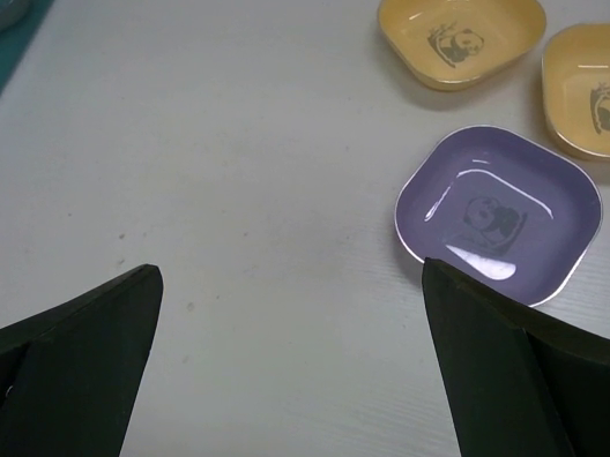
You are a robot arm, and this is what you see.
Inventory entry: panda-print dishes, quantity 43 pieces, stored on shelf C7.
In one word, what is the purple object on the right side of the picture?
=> Bowl
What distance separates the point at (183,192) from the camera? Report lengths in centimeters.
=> I'd say 46.1 centimetres.
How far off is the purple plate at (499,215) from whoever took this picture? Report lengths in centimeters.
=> It's about 39.6 centimetres away.
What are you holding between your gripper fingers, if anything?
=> You are not holding anything between your fingers.
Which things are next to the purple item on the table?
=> Two yellow bowls
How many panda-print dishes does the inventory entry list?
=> The inventory entry lists 43 pieces.
